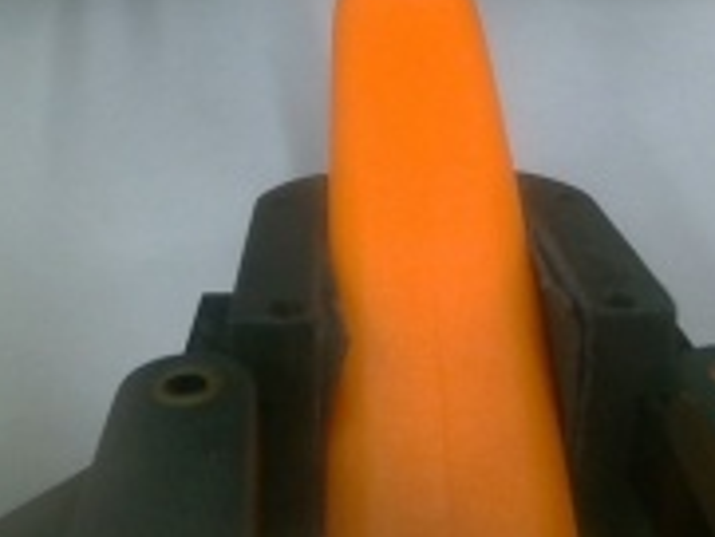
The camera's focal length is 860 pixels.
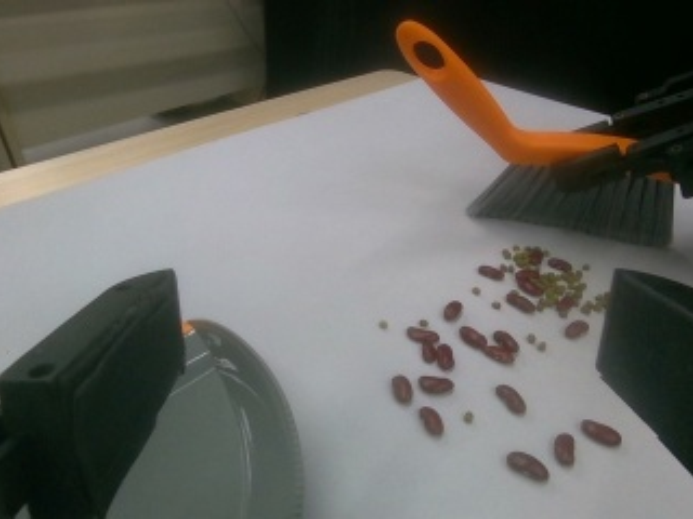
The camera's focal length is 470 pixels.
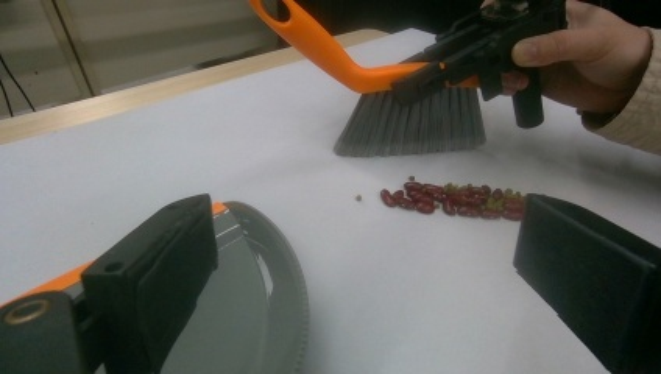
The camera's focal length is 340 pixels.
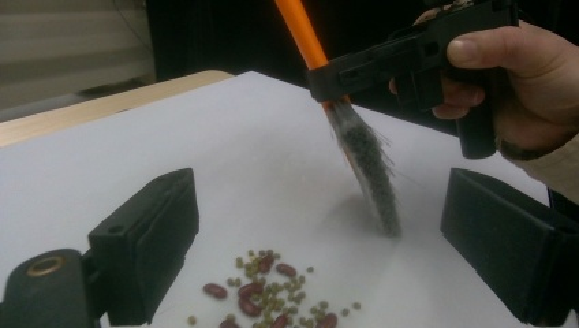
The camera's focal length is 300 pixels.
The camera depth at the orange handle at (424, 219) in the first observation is 3.5 inches.
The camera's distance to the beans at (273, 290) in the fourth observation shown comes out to 7.9 inches.
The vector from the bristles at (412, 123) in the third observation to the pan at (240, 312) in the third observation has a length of 9.6 inches.
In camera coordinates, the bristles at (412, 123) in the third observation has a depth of 13.4 inches.
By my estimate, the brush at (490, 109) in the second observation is 11.6 inches from the camera.
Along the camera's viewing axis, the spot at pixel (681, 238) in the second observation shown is 13.8 inches out.
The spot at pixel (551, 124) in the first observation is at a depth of 8.0 inches.
